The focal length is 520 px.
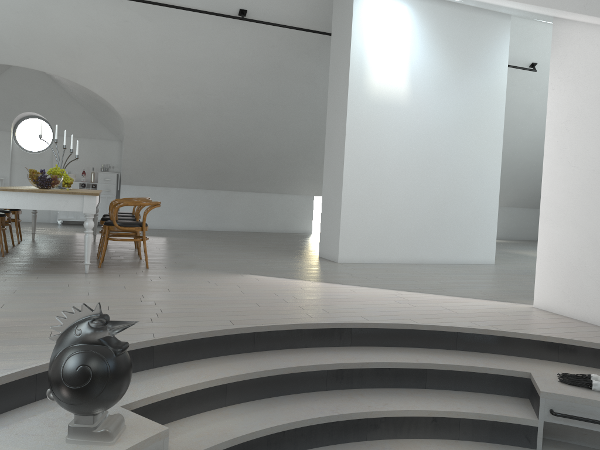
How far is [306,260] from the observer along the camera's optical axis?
7180mm

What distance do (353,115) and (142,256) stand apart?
3.36 meters

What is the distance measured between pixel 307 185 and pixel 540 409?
30.3 ft

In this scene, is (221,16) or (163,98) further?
(163,98)

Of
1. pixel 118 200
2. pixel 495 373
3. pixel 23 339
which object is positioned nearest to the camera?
pixel 23 339

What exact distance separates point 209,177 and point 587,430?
909 cm

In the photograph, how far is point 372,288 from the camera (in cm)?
520

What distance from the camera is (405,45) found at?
732cm

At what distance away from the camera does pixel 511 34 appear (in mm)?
9163

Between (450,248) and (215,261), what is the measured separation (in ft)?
11.6

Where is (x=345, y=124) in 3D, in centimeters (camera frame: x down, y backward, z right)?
(-116, -707, 63)

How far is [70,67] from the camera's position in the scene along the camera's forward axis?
826 cm

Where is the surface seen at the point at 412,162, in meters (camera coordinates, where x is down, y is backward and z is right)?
(-0.67, -7.44, 1.61)

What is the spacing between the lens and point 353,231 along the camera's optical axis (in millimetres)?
7167

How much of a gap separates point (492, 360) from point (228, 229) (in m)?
8.69

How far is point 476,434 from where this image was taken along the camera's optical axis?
3.09 meters

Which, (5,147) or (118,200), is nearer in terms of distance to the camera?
(118,200)

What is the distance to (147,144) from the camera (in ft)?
32.9

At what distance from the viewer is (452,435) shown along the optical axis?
3.10m

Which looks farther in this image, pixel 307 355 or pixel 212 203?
pixel 212 203

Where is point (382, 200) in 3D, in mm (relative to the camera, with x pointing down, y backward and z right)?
(-131, -7303, 1158)

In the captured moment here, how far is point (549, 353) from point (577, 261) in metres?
1.02

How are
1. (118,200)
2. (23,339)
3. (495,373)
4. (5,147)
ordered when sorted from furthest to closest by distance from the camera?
(5,147) → (118,200) → (495,373) → (23,339)
